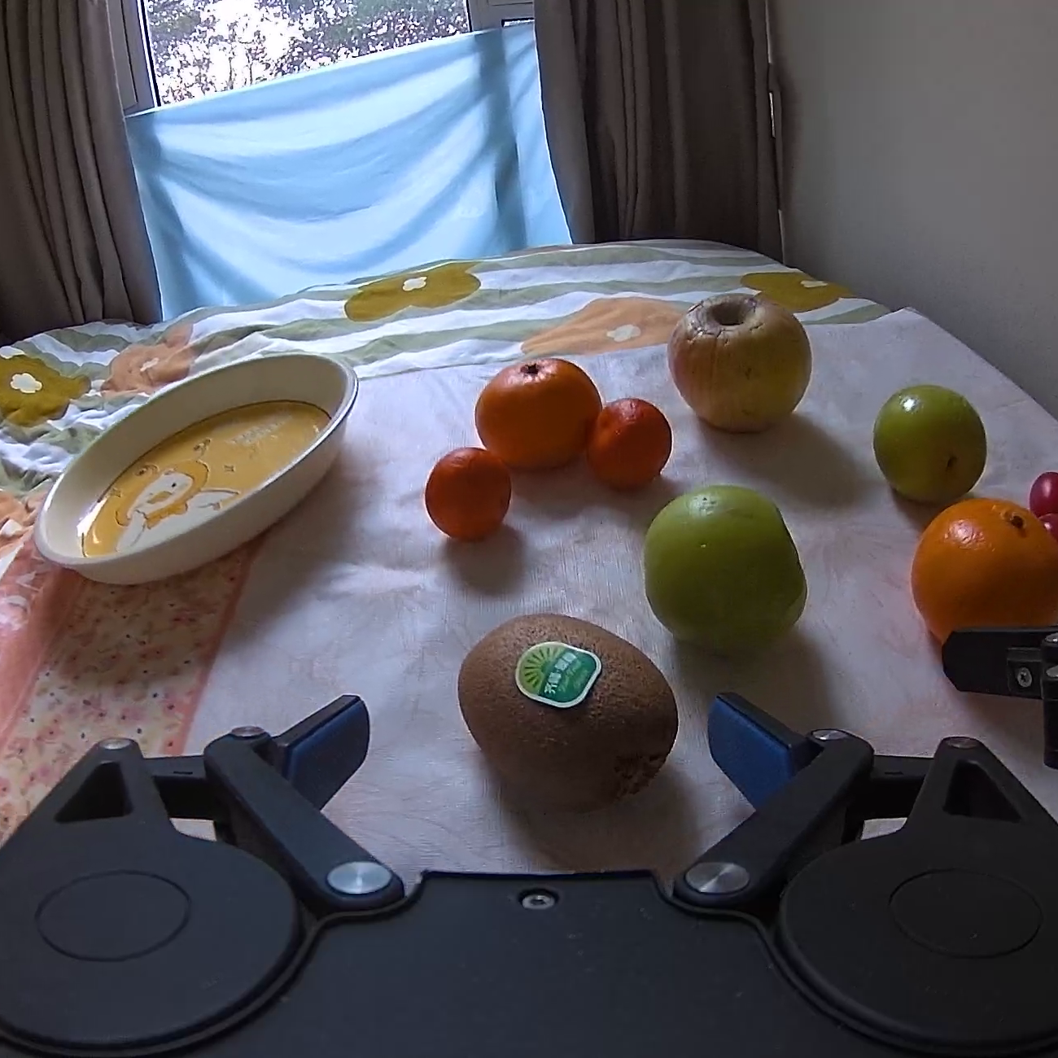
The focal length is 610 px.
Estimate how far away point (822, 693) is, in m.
0.175
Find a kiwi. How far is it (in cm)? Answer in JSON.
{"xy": [589, 754], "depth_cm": 14.1}
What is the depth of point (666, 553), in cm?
17.7
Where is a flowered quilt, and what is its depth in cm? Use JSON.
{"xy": [566, 299], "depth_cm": 95.4}
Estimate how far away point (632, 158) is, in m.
1.224
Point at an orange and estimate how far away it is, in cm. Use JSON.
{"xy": [535, 413], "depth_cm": 25.8}
